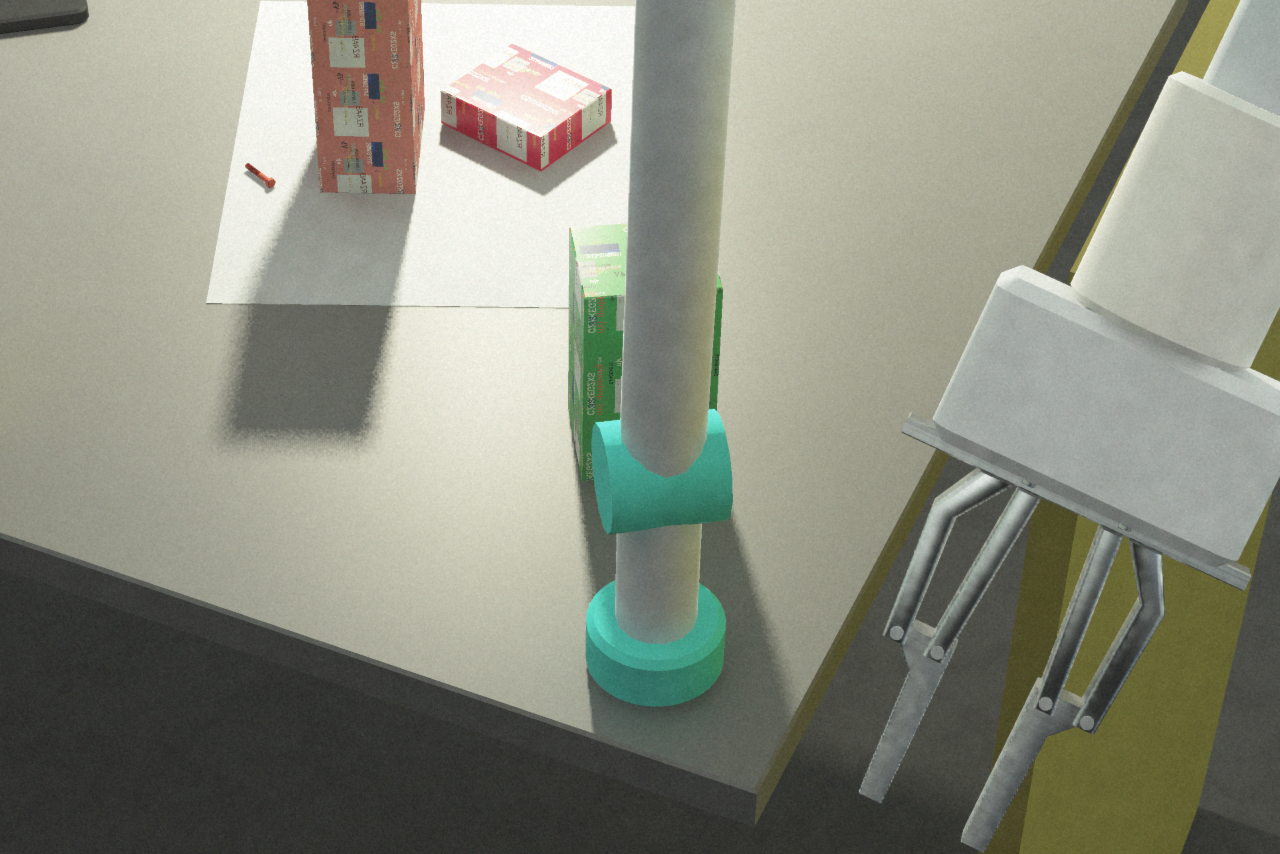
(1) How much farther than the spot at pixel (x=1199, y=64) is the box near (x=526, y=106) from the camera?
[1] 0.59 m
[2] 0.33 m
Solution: 1
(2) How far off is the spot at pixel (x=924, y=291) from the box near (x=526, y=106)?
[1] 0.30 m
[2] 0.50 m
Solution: 1
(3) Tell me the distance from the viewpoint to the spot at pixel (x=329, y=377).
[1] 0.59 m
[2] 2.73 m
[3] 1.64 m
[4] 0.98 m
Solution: 3
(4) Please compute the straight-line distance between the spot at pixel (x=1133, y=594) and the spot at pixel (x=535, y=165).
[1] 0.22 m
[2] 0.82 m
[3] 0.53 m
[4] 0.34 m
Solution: 3
